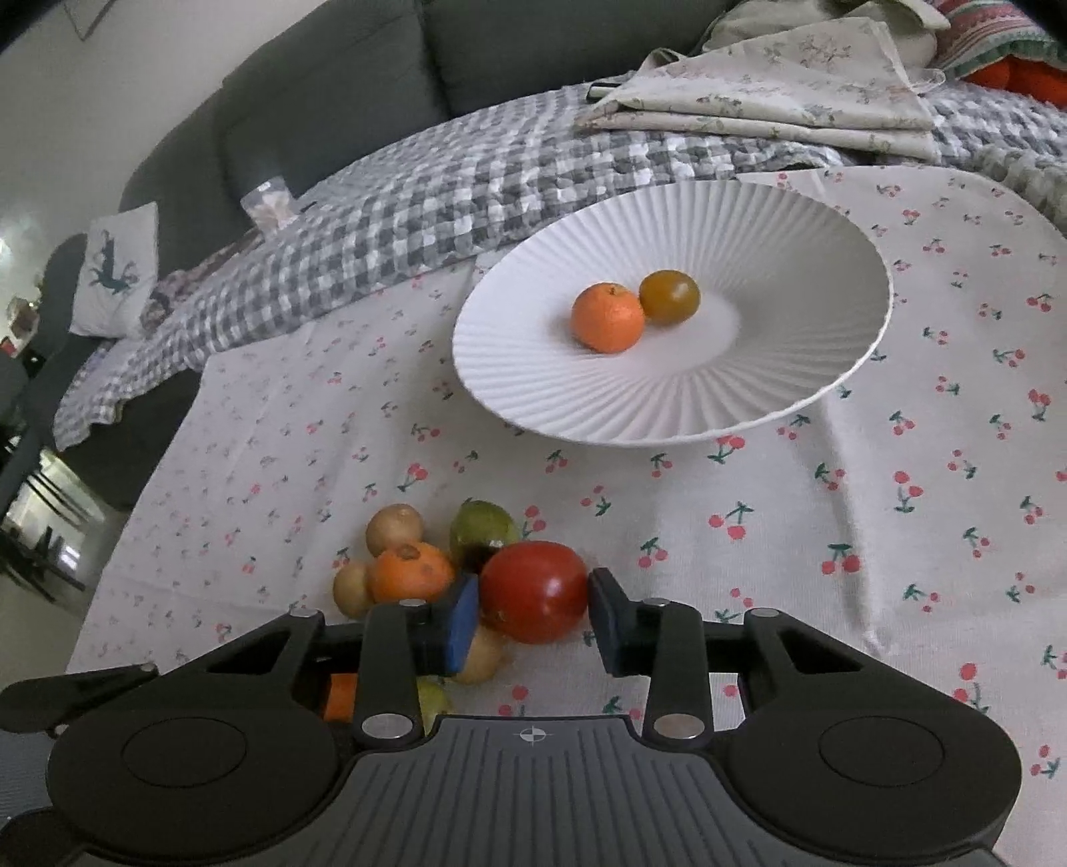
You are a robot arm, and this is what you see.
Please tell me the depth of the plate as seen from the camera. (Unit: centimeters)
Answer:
21.2 centimetres
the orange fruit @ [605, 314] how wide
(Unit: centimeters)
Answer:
3.6 centimetres
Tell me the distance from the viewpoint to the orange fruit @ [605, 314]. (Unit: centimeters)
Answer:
23.1 centimetres
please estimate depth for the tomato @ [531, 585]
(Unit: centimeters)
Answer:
13.4 centimetres
